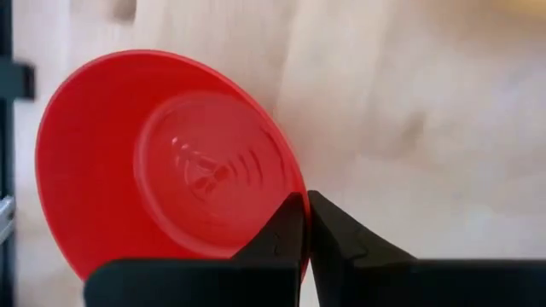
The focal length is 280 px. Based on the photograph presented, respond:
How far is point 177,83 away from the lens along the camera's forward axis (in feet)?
0.406

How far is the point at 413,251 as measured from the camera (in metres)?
0.150

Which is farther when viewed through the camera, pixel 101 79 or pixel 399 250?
pixel 101 79

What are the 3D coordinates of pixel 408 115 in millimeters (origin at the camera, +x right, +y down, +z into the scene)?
(67, -20, 138)

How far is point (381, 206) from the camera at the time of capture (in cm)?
14.9

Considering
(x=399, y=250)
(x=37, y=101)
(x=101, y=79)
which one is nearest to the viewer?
(x=399, y=250)

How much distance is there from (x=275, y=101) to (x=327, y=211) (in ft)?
0.277

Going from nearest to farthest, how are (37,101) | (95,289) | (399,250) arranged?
(95,289) < (399,250) < (37,101)

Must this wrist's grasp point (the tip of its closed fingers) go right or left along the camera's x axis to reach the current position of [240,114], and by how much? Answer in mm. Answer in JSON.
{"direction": "left", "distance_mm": 26}

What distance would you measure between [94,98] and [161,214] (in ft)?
0.217

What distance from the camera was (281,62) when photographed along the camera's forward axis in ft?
0.486

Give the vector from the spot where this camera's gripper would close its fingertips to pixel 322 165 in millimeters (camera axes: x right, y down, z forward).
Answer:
(16, -13, 44)

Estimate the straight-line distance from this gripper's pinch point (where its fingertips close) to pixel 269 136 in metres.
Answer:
0.035

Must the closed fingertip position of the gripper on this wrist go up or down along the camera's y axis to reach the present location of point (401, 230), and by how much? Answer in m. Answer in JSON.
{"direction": "down", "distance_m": 0.022}

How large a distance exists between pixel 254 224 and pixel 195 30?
0.369 feet

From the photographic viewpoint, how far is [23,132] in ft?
0.647

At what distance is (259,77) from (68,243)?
0.401 ft

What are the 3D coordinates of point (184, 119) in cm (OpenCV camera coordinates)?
(-4.4, -1.8, 13.6)

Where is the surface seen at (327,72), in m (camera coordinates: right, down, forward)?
(0.028, -0.043, 0.144)

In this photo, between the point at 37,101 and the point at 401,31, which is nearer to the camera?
the point at 401,31

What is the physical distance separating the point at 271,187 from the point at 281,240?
68mm

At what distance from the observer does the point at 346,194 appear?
0.152 meters

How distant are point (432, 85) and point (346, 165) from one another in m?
0.057

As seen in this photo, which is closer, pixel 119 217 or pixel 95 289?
pixel 95 289

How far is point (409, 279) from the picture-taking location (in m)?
0.036

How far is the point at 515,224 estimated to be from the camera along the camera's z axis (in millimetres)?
136

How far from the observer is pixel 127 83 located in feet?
0.393
